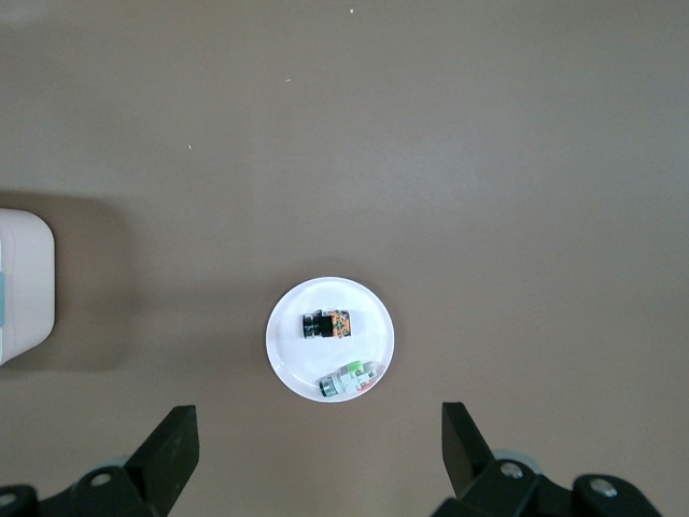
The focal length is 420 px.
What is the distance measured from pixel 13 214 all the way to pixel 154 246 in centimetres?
17.0

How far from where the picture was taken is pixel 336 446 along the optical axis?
0.629 metres

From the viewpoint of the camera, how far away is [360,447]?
2.066ft

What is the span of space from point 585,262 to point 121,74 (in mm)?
716

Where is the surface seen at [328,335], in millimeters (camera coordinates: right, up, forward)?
(-25, -105, 582)

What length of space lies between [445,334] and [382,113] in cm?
33.1

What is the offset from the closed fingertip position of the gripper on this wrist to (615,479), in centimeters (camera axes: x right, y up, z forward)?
(7.4, 0.8, -6.6)

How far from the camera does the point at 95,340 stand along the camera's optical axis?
609 millimetres

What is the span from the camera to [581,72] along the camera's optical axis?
58.3 cm

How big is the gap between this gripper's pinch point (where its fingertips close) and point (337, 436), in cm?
50.8

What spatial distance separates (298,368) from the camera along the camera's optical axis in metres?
0.614

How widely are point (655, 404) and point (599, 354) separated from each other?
120 mm

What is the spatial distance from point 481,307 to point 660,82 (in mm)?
406

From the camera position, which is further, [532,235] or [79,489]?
[532,235]

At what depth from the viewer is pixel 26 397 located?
2.019 ft

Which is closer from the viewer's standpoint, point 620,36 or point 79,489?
point 79,489

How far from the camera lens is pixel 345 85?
0.581 meters

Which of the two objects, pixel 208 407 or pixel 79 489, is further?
pixel 208 407

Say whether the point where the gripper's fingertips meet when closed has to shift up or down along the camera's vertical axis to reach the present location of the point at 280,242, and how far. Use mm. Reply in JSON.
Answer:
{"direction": "up", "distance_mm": 85}

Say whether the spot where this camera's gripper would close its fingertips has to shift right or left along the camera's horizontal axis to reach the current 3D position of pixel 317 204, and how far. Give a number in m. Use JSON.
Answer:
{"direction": "left", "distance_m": 0.032}

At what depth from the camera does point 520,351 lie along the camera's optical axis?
62.0cm

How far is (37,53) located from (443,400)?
76.0cm

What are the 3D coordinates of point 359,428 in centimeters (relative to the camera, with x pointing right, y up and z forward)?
(1.8, -25.3, 62.7)

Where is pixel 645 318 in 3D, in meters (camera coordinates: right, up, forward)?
(0.447, -0.087, 0.617)

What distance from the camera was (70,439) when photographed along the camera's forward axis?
622mm
